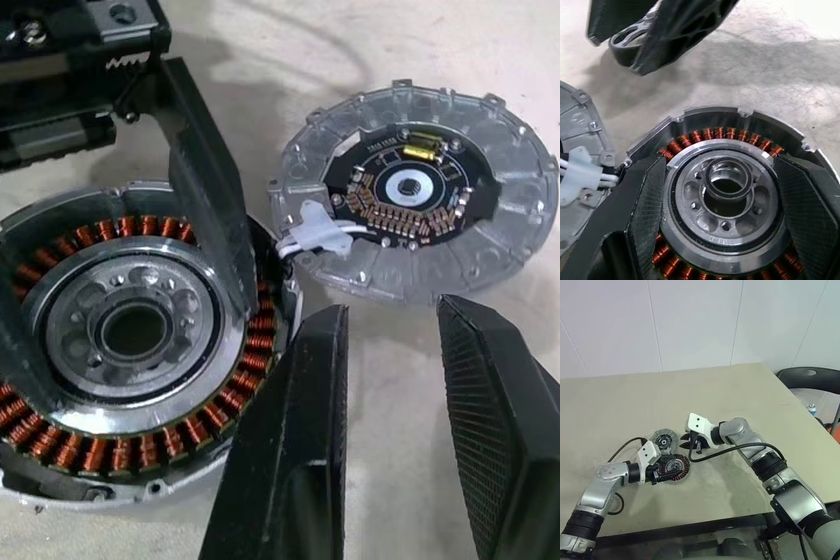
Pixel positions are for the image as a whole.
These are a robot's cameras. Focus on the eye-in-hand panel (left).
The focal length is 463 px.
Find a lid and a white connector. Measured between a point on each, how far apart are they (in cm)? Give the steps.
Lid: at (420, 193), depth ≈ 15.0 cm
White connector: at (315, 232), depth ≈ 14.0 cm
Gap in the image plane ≈ 3.6 cm
Depth gap = 15.0 − 14.0 = 1.0 cm
Straight-line distance = √(gap in the image plane² + depth gap²) = √(3.6² + 1.0²) = 3.7 cm
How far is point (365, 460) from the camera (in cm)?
13.7
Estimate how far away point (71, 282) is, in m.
0.132
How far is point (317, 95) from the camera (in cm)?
21.7
